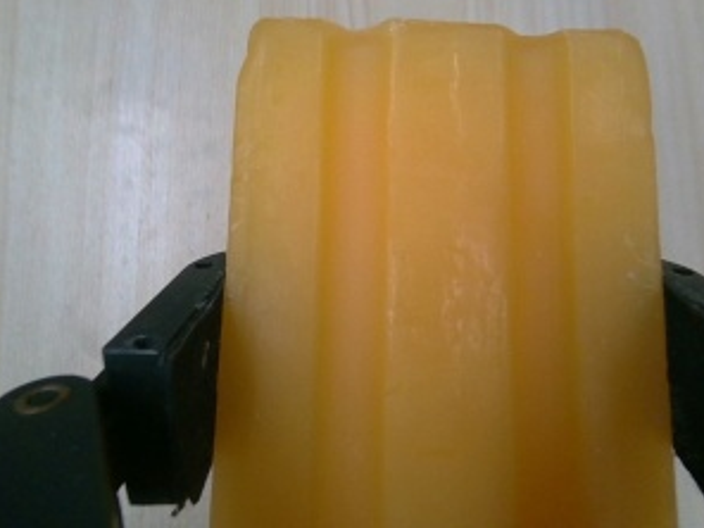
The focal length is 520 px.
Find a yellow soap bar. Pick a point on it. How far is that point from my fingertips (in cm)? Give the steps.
Where the fingertips would meet: pixel (423, 272), depth ≈ 11.2 cm
Yellow soap bar: pixel (443, 398), depth ≈ 7.2 cm
Ahead = object depth − fingertip depth = 7.2 − 11.2 = -4.0 cm
Right of the fingertips ≈ 0.0 cm
Down from the fingertips ≈ 1.5 cm
Total distance = √(ahead² + right² + down²) = √((-4.0)² + 0.0² + 1.5²) = 4.3 cm
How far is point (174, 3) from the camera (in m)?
0.182
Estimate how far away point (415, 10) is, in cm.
19.0
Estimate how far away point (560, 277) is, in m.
0.077
